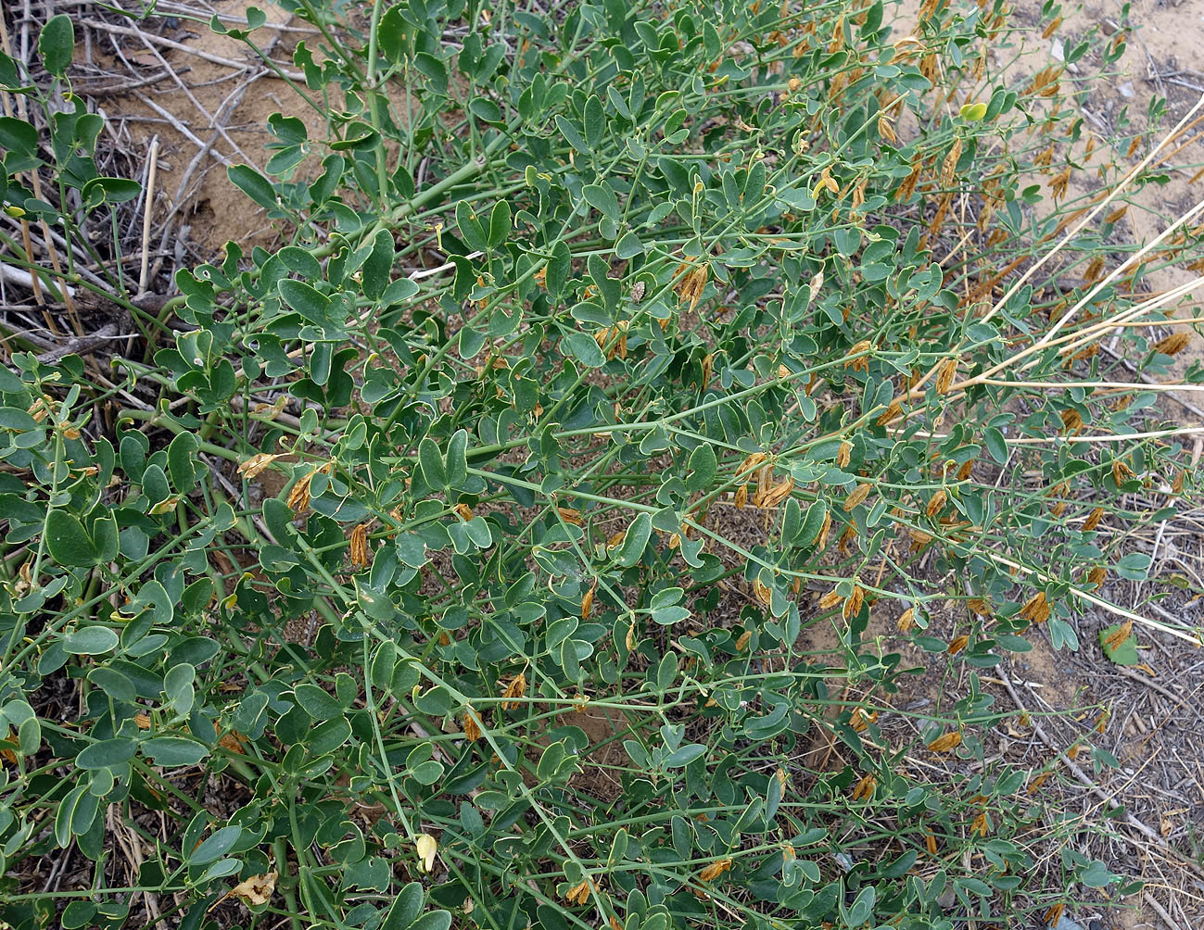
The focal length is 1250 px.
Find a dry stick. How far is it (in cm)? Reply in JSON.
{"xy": [183, 48], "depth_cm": 68.8}
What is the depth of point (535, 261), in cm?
48.2
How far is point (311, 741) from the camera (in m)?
0.44
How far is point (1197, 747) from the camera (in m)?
0.69
